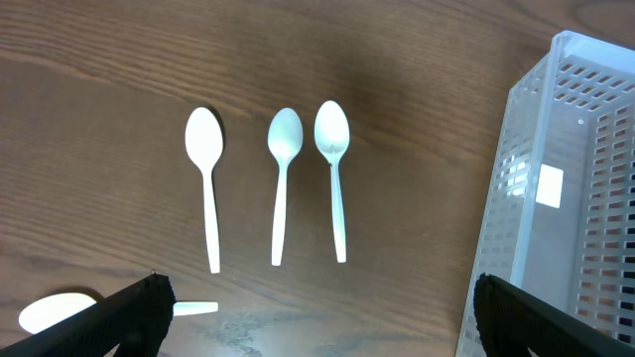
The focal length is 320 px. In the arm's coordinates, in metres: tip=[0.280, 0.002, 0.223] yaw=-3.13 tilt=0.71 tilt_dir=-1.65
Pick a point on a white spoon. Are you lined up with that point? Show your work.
White spoon: at (285, 129)
Going straight down, the gripper lands at: (300, 269)
Gap right in the image ≈ -0.019 m
Gap up in the image ≈ 0.146 m
Image right, in the arm's axes = (cos(yaw), sin(yaw)) = (cos(-3.13), sin(-3.13)) = (-1.000, -0.012)
Image up, in the arm's axes = (-sin(yaw), cos(yaw)) = (0.012, -1.000)
Move = gap right × image right + gap up × image up = -0.019 × (-1.000, -0.012) + 0.146 × (0.012, -1.000) = (0.021, -0.146) m
New position = tip + move = (0.280, 0.002) + (0.021, -0.146) = (0.301, -0.144) m
Length of the move = √(0.021² + (-0.146)²) = 0.148 m
Lined up (within 0.02 m)? 0.148 ≥ 0.02, so no
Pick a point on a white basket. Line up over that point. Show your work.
White basket: at (557, 239)
Going straight down, the gripper lands at: (300, 269)
Gap right in the image ≈ 0.274 m
Gap up in the image ≈ 0.032 m
Image right, in the arm's axes = (cos(yaw), sin(yaw)) = (cos(-3.13), sin(-3.13)) = (-1.000, -0.012)
Image up, in the arm's axes = (-sin(yaw), cos(yaw)) = (0.012, -1.000)
Move = gap right × image right + gap up × image up = 0.274 × (-1.000, -0.012) + 0.032 × (0.012, -1.000) = (-0.274, -0.035) m
New position = tip + move = (0.280, 0.002) + (-0.274, -0.035) = (0.006, -0.033) m
Length of the move = √((-0.274)² + (-0.035)²) = 0.276 m
Lined up before moving (within 0.02 m)? 0.276 ≥ 0.02, so no
